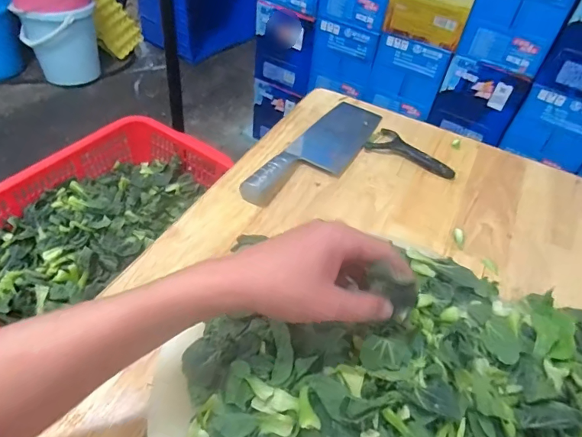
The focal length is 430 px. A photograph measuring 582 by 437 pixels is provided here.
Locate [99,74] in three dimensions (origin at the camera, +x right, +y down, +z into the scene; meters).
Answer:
(-0.945, -0.711, 2.113)

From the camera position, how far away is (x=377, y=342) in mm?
347

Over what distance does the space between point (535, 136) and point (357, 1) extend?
0.67 metres

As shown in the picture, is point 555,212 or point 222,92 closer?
point 555,212

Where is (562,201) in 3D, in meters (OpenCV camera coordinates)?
(0.410, -0.026, 0.645)

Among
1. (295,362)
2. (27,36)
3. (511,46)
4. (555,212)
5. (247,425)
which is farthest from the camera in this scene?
(27,36)

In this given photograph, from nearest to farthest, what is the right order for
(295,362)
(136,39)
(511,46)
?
(295,362), (511,46), (136,39)

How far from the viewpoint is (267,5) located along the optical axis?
1.43 meters

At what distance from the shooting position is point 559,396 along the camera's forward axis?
0.35 m

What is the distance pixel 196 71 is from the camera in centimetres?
246.1

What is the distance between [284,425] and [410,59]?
4.087 ft

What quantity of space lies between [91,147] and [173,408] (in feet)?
2.21

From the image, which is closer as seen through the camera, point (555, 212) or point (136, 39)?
point (555, 212)

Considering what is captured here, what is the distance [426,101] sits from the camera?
136.7 centimetres

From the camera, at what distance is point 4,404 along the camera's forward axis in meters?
0.25

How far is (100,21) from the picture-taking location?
2.17m

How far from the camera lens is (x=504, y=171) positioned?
2.238 ft

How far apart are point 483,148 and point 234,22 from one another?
6.943ft

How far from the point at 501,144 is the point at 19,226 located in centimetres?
129.4

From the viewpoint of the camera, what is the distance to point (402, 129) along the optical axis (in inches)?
29.11

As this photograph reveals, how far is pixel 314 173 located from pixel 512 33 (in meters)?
0.87

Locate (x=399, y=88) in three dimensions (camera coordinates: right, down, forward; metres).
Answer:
(0.350, -0.422, 1.385)
